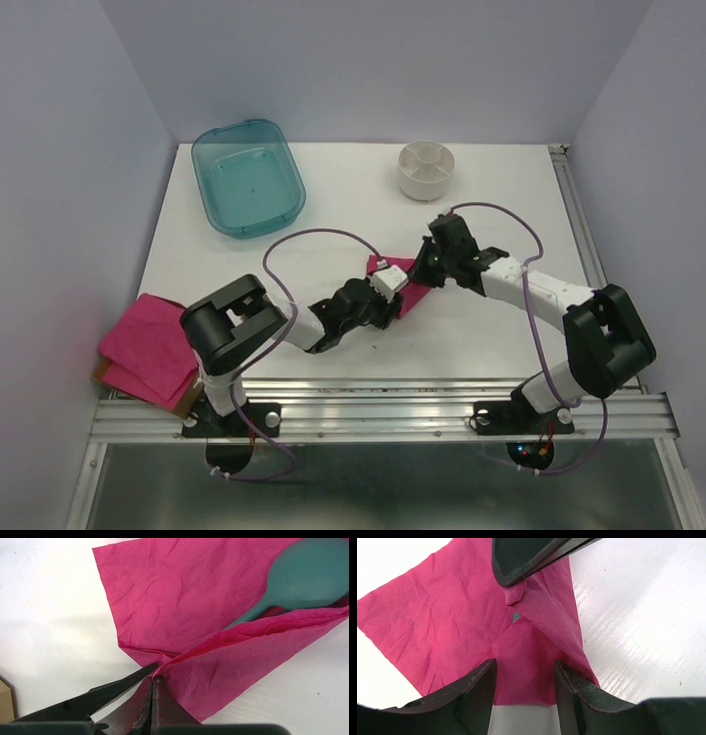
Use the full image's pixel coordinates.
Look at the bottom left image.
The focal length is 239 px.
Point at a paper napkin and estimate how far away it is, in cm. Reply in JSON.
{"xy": [198, 594], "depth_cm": 18.2}
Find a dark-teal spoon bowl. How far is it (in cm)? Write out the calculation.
Location: (313, 570)
Endpoints: (282, 552), (295, 609)
Span in pixels = sqrt((295 - 282)^2 + (609 - 552)^2) = 58 px
True span ≈ 3.5 cm
Depth = focal length * true span / span in pixels = 239 * 3.5 / 58 = 14.4 cm
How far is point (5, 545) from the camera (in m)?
0.296
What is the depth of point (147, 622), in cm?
21.6
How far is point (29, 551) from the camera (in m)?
0.274
